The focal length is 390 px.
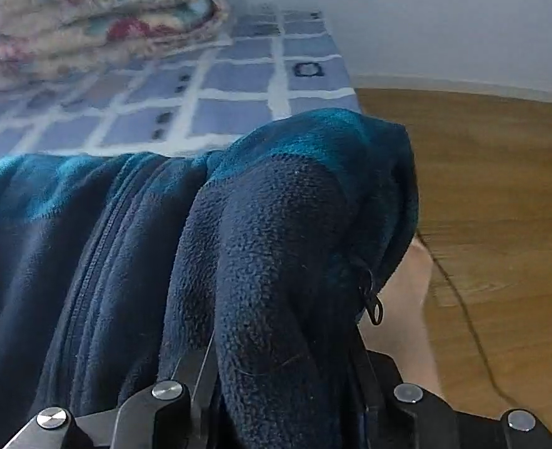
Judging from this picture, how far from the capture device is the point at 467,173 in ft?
3.11

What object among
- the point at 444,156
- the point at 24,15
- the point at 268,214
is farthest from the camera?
the point at 444,156

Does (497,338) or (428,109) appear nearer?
(497,338)

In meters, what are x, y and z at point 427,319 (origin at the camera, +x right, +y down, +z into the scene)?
(0.269, 0.171, 0.634)

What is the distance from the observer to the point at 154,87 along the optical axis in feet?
2.21

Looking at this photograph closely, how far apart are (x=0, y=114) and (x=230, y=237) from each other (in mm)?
867

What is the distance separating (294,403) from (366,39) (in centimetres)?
140.8

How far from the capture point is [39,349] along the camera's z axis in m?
0.15

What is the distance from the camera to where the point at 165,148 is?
0.50 m

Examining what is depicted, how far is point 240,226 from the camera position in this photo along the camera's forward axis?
4.52 inches

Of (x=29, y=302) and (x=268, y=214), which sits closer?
(x=268, y=214)

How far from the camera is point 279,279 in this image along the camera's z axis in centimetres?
9.5

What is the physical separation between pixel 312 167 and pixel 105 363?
11.6 centimetres

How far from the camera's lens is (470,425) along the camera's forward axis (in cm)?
6.8

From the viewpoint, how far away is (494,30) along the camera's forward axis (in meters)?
1.18

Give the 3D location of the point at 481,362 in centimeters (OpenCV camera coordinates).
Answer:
(34.5, 23.5, 55.5)

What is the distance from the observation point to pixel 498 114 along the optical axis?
3.950 feet

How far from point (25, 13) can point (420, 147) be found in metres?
1.13

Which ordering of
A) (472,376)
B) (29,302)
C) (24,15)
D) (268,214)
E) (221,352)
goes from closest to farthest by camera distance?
(221,352), (268,214), (29,302), (472,376), (24,15)

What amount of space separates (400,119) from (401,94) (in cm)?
19.9

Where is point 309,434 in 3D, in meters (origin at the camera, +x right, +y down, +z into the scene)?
(0.007, 0.044, 0.072)

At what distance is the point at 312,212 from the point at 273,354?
1.85 inches

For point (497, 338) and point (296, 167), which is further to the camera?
point (497, 338)
